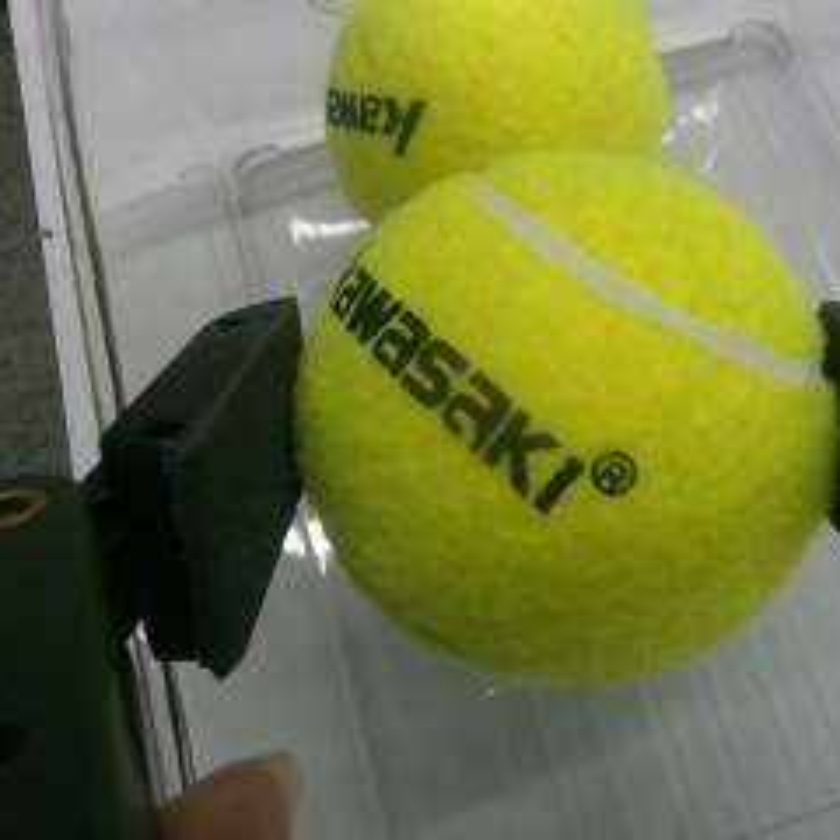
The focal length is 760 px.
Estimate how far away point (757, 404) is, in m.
0.086
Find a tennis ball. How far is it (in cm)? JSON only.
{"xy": [565, 404], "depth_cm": 8.2}
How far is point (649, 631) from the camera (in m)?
0.087
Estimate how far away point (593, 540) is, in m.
0.082
